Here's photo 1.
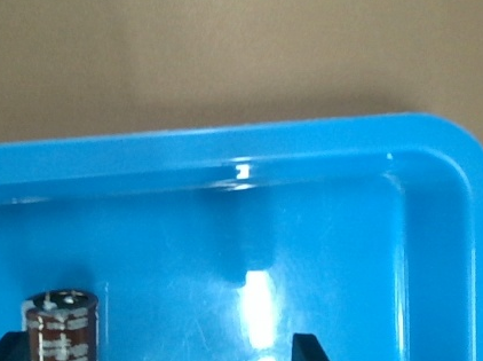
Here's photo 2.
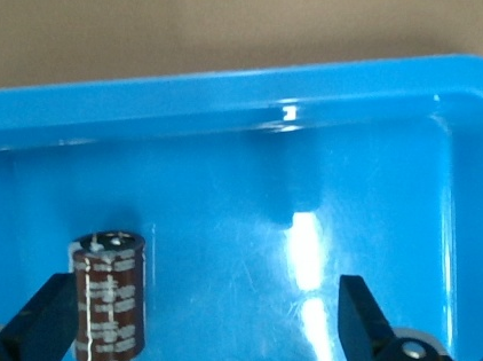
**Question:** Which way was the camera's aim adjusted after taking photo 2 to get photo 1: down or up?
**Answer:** up

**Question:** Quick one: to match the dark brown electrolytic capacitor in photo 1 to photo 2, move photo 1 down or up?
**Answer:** up

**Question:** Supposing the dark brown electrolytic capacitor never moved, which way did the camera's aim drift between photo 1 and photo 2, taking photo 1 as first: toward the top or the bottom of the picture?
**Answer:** the bottom

